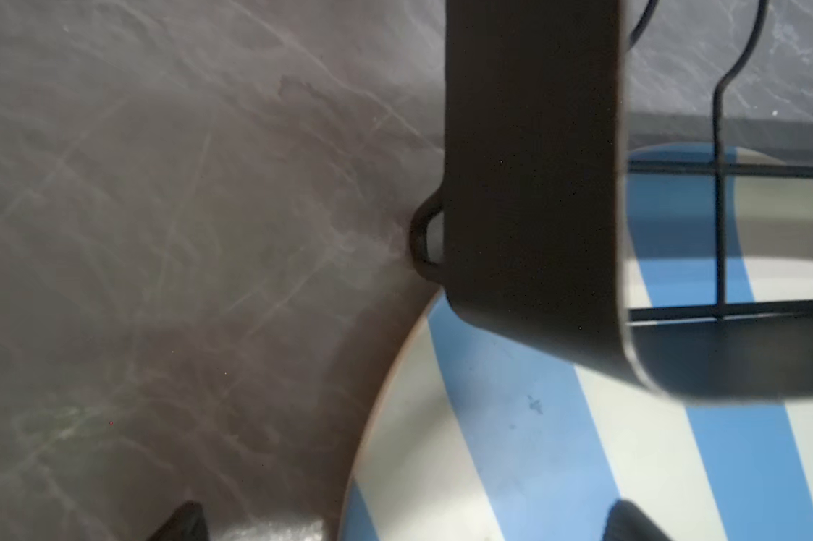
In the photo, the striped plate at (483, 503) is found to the right of the gripper.
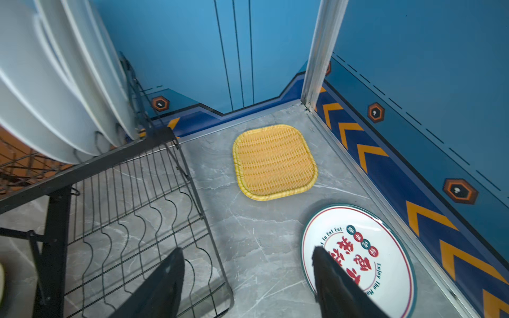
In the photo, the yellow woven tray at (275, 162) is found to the right of the gripper.
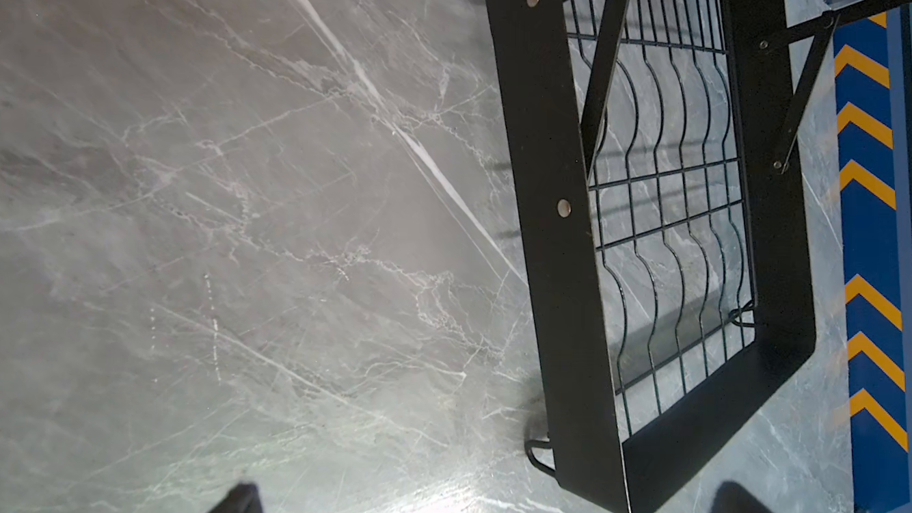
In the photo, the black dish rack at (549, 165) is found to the right of the gripper.
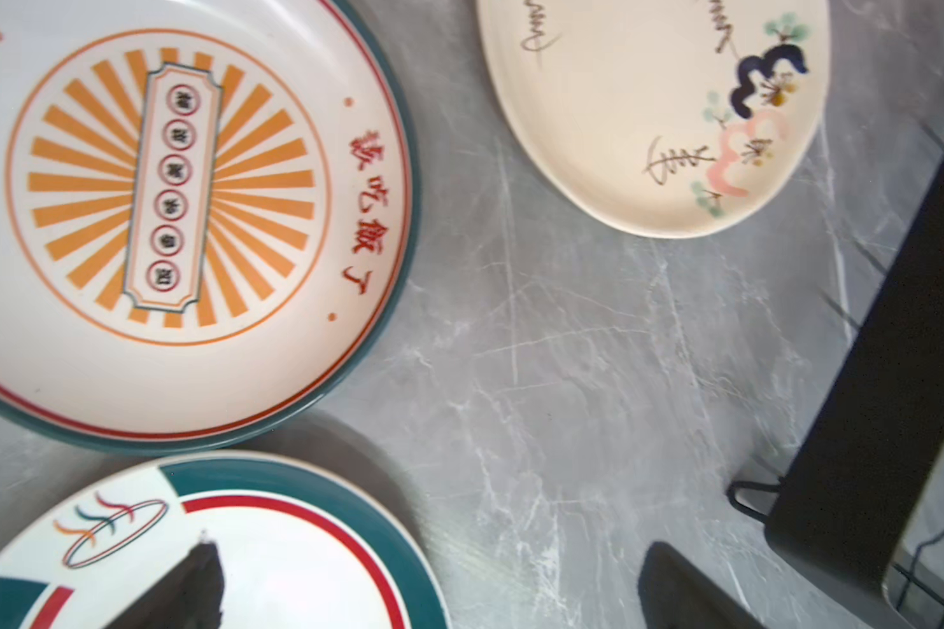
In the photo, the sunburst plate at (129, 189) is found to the left of the gripper.
